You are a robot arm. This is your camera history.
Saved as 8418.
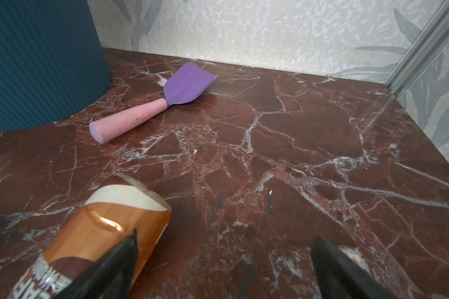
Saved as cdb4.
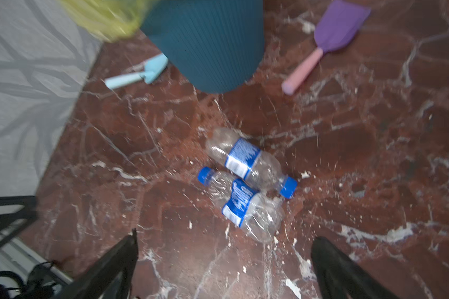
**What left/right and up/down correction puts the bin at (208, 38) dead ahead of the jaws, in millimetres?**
left by 16 millimetres, up by 98 millimetres

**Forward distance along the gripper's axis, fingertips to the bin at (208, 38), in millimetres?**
about 238 millimetres

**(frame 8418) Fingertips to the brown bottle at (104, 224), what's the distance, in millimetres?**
about 72 millimetres

